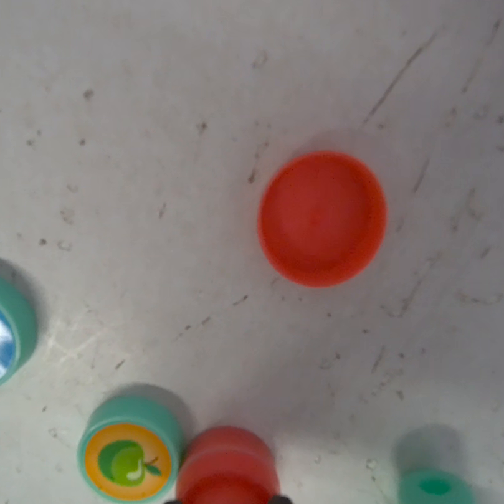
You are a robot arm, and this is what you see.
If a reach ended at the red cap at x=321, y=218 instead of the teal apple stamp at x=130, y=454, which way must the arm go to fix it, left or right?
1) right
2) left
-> 2)
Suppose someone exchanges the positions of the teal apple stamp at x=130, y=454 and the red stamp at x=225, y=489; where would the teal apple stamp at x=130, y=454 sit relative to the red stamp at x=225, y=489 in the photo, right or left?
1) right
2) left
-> 1)
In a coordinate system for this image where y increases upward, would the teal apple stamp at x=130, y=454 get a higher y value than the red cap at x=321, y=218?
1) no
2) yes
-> 1)
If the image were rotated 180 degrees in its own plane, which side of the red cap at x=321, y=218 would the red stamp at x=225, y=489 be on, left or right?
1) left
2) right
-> 2)
